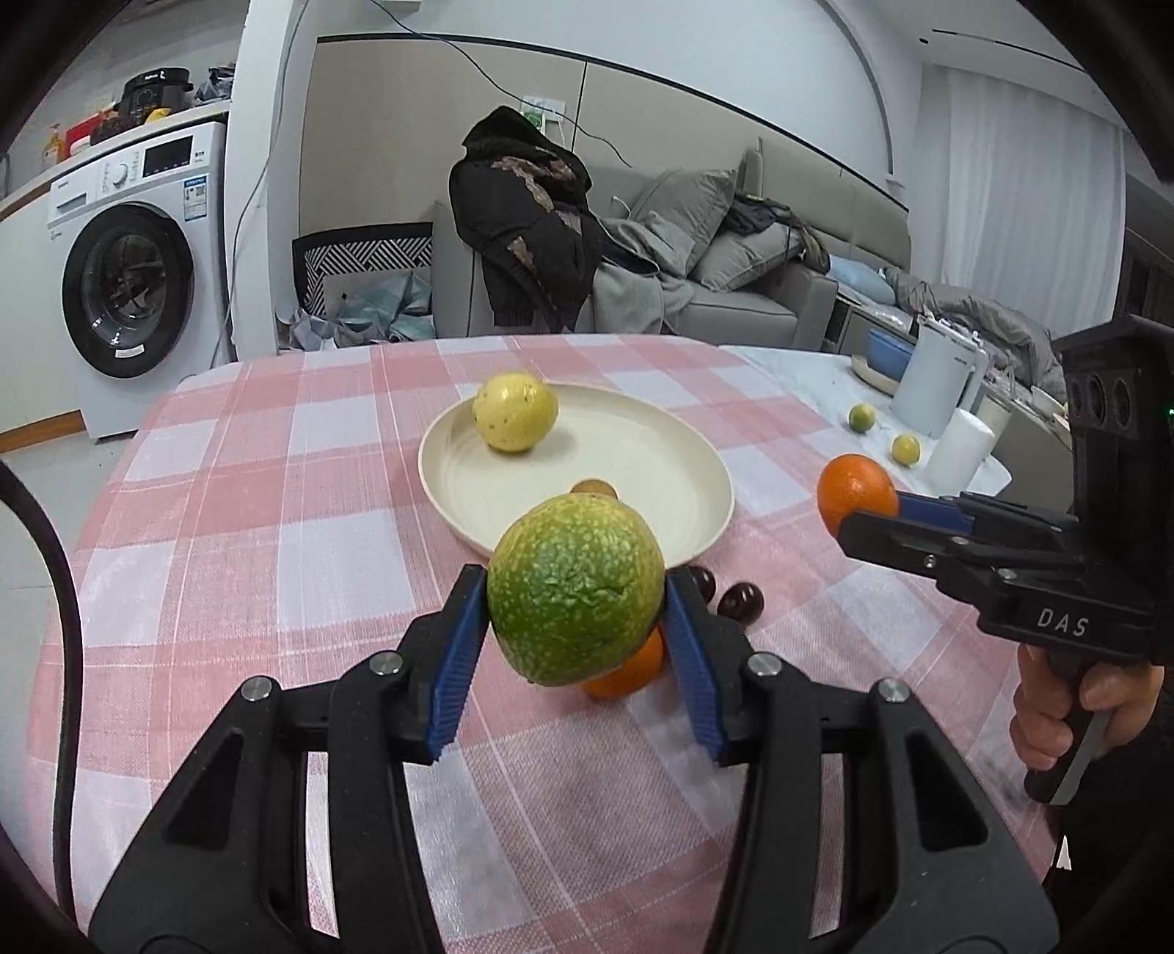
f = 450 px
If the white kettle and the yellow round fruit at column 515, row 409 swapped places, on which side of the yellow round fruit at column 515, row 409 would the white kettle then be in the image, left or right? Left.
If the camera may only move in a straight line, which of the yellow round fruit at column 515, row 409 or the white kettle is the shorter trip to bump? The yellow round fruit.
After turning this image 90 degrees to the right, is the white kettle in the bottom or top half? Bottom.
Would the white kettle need a longer hook than the yellow round fruit at column 515, row 409 to pull it in to the camera? Yes.
